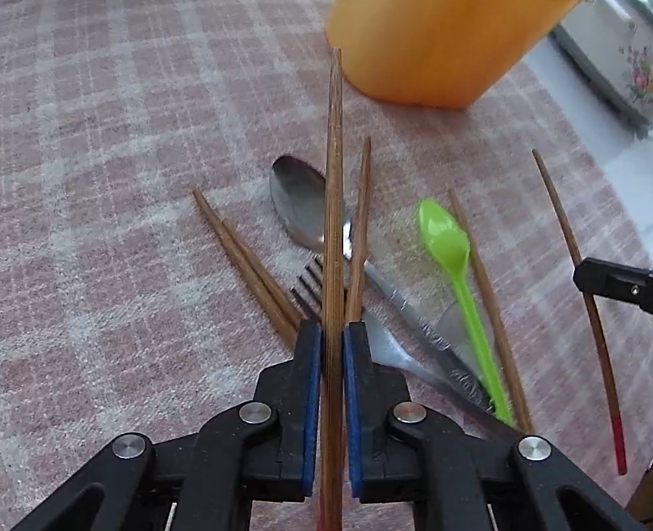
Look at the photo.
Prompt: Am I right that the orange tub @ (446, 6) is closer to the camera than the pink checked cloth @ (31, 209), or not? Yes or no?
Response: No.

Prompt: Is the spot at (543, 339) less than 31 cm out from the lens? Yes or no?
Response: Yes.

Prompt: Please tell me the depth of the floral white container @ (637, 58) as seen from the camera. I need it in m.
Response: 0.355

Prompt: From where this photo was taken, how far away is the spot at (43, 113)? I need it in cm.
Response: 16.4

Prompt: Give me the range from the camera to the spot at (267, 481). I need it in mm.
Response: 66

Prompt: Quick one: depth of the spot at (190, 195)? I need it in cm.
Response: 18.0

